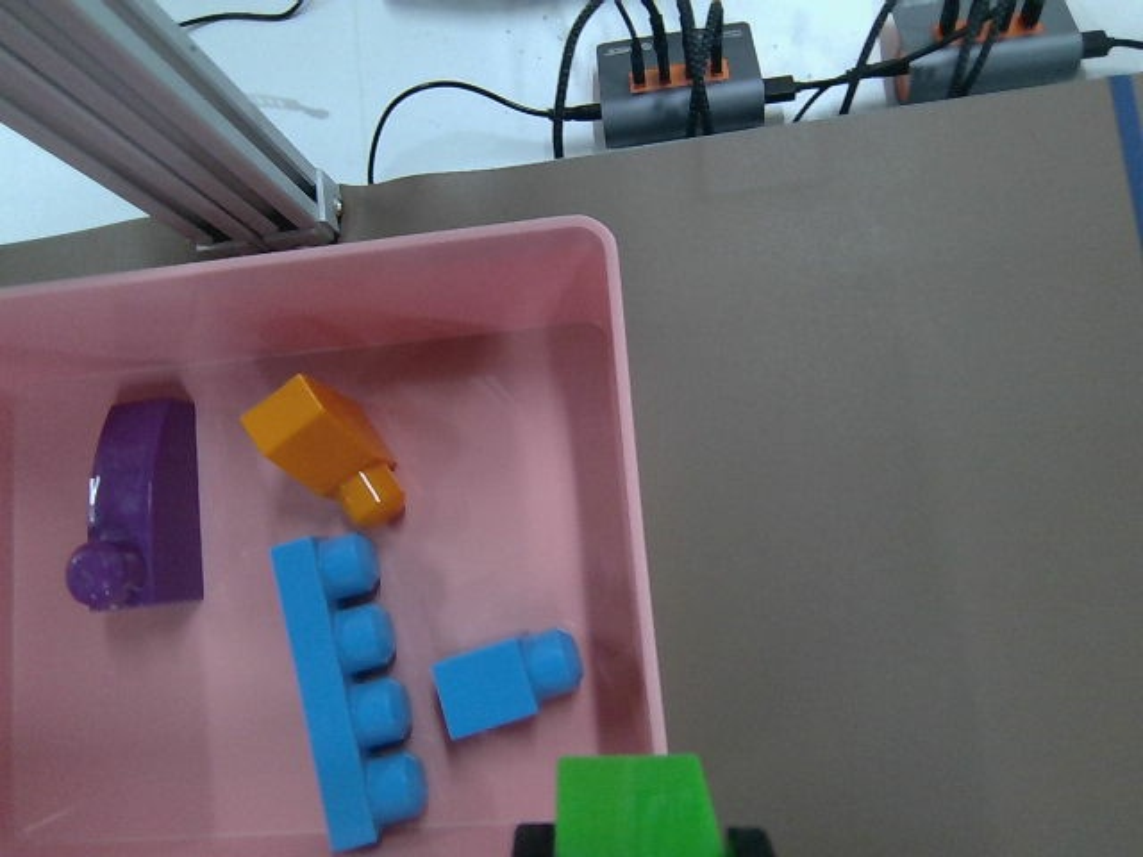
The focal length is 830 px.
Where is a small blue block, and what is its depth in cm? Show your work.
Pixel: (493, 686)
Edges: (440, 702), (578, 659)
Size in the image = √((578 - 440)² + (702 - 659)²) = 145 px
Physical size ≈ 5.9 cm
Depth = focal length × physical size / size in the image = 830 × 5.9 / 145 = 33.8 cm
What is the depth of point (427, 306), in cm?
35.2
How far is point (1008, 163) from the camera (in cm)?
37.5
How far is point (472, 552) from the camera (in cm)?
37.8
